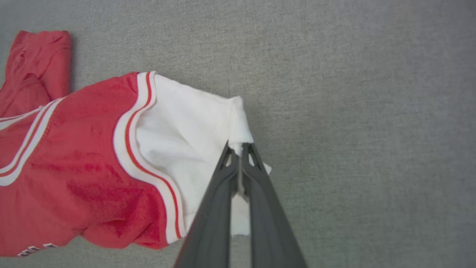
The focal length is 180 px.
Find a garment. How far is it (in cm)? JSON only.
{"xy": [111, 151], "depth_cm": 12.8}
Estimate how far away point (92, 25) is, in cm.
20.0
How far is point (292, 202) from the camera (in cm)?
13.6
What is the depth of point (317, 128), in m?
0.137
